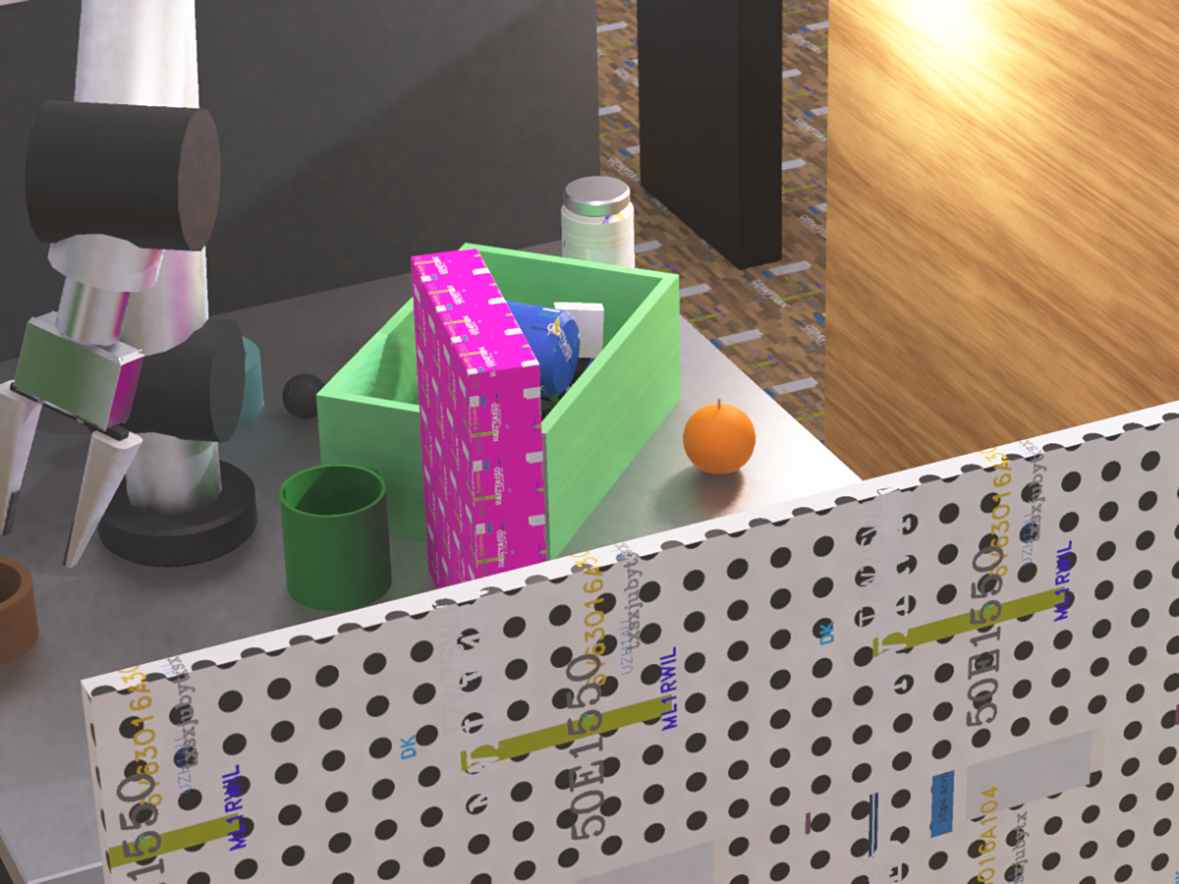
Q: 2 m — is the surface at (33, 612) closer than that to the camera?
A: no
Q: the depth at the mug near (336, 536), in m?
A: 2.54 m
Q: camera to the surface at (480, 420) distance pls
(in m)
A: 2.33 m
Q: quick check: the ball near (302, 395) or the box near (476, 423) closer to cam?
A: the box
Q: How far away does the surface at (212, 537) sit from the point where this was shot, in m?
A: 2.63 m
